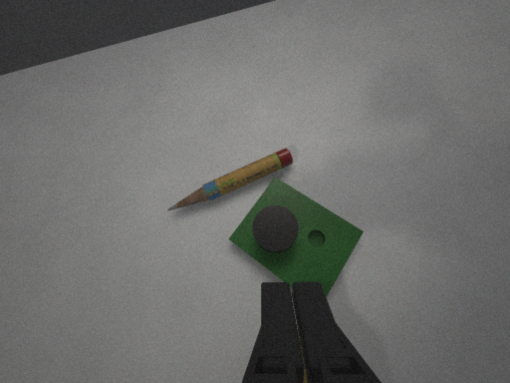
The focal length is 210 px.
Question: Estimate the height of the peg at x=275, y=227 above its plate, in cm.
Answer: 1.6 centimetres.

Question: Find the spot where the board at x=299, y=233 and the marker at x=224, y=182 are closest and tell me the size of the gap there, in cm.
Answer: 0.6 centimetres.

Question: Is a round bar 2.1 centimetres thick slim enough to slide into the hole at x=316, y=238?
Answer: No.

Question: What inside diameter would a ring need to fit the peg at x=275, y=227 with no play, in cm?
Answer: 3.0 centimetres.

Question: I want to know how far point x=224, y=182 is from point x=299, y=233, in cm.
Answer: 6.9 centimetres.

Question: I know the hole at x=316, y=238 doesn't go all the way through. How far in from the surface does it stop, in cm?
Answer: 0.7 centimetres.

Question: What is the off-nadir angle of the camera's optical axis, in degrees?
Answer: 21°.

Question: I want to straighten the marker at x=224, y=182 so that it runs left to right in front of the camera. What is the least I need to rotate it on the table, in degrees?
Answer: 24°.

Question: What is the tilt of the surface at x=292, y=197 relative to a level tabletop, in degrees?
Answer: 0°.

